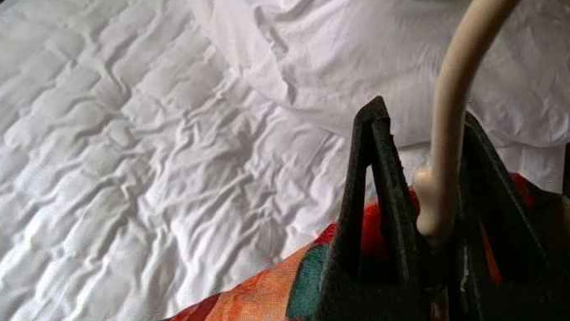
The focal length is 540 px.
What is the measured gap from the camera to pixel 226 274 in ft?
2.83

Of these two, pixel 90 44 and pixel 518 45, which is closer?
pixel 518 45

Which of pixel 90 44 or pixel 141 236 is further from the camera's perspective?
pixel 90 44

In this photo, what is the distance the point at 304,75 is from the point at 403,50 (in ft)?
0.61

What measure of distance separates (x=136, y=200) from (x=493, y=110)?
0.65m

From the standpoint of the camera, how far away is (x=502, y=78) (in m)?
0.95

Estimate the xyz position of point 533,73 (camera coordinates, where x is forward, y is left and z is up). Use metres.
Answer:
(0.956, -0.471, 0.166)

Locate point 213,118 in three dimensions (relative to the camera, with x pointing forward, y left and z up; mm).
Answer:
(1039, 128, 80)

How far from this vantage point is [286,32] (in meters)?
0.99

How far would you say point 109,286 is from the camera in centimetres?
84.2

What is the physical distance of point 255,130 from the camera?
3.401 feet

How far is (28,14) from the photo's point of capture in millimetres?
1123

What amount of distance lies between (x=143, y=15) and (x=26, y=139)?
1.159 ft

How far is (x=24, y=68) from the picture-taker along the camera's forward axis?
3.435ft

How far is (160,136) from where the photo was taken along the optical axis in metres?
1.00

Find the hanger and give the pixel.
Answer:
(475,37)

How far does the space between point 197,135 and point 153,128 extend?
0.252ft
